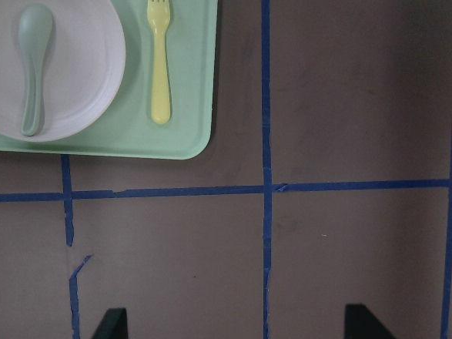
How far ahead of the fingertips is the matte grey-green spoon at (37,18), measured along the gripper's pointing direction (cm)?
The matte grey-green spoon at (37,18) is 26.1 centimetres ahead.

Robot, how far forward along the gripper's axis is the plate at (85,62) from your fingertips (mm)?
Around 269 millimetres to go.

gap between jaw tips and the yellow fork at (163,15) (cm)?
The fingertips are 35.7 centimetres from the yellow fork at (163,15).

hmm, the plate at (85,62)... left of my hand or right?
My answer: left.

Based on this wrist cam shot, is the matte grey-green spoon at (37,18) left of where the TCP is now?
yes

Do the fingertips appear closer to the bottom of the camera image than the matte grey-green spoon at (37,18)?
Yes.

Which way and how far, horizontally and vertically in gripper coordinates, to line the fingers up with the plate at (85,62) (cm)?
To center the plate at (85,62) on the tool axis, the gripper moves 15.5 centimetres left and 17.4 centimetres up.

